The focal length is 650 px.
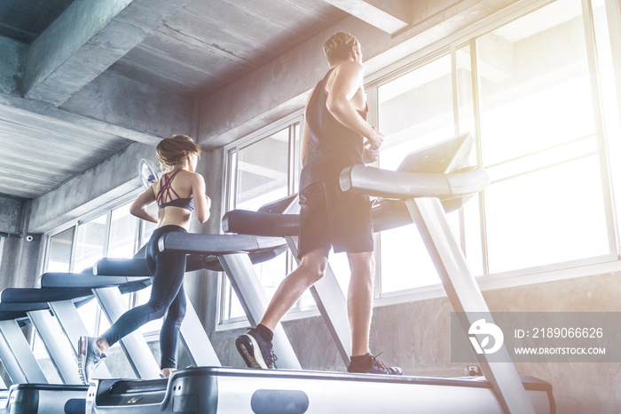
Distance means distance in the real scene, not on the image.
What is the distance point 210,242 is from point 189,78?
379cm

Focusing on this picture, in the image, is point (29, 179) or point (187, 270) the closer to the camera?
point (187, 270)

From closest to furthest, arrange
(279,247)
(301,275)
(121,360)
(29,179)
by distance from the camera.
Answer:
(301,275) < (279,247) < (121,360) < (29,179)

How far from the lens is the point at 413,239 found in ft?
14.9

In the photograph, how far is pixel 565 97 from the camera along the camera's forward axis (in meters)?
3.81

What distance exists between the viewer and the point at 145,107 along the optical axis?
6.26 metres

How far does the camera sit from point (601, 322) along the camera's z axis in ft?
10.6

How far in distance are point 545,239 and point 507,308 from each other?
0.45 metres

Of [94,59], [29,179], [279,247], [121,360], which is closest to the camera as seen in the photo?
[279,247]

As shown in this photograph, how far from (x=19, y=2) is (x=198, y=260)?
3.05 meters

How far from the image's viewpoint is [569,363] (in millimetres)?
3330

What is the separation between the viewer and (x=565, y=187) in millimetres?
3691

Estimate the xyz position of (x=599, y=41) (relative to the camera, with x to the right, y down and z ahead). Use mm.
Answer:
(1636, -937, 3697)

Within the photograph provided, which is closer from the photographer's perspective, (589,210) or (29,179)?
(589,210)

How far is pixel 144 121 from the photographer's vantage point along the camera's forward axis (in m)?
6.22

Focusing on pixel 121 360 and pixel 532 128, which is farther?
pixel 121 360

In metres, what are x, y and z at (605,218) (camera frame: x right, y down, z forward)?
(1.53, 0.06, 3.38)

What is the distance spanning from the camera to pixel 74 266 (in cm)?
875

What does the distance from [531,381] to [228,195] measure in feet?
13.1

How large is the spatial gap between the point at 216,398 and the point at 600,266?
240cm

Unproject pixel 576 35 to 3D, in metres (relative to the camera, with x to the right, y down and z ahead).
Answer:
(1.58, -1.02, 3.88)

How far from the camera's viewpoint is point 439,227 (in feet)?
7.68

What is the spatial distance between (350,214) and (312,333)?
2784mm
